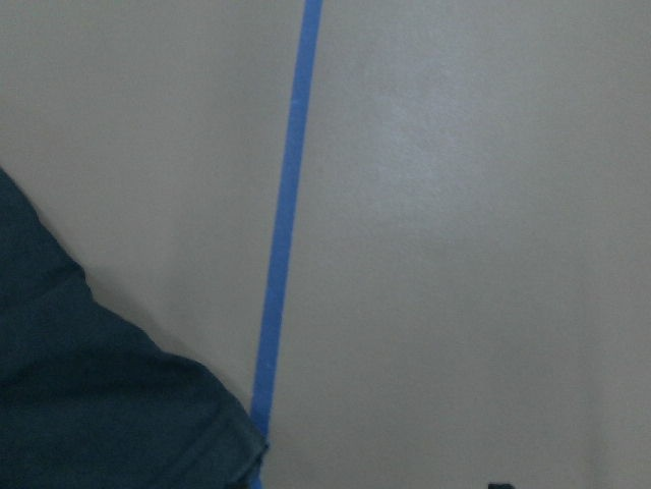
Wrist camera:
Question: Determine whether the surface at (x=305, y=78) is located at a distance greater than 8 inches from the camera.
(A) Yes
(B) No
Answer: (A) Yes

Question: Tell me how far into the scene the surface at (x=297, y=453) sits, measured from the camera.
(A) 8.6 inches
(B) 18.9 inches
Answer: (A) 8.6 inches

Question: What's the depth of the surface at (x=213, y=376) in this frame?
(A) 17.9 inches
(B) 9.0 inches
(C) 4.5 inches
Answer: (B) 9.0 inches

